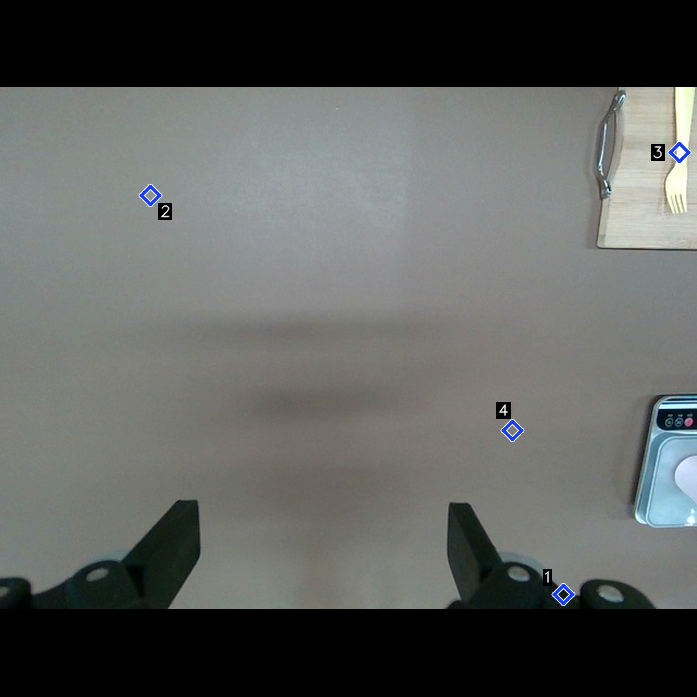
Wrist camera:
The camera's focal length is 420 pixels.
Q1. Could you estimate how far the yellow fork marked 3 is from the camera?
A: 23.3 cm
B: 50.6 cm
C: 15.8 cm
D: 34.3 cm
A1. B

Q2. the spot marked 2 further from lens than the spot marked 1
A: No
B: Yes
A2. B

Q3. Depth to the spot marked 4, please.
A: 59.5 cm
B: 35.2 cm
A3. A

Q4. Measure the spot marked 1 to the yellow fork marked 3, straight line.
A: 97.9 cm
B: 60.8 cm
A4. B

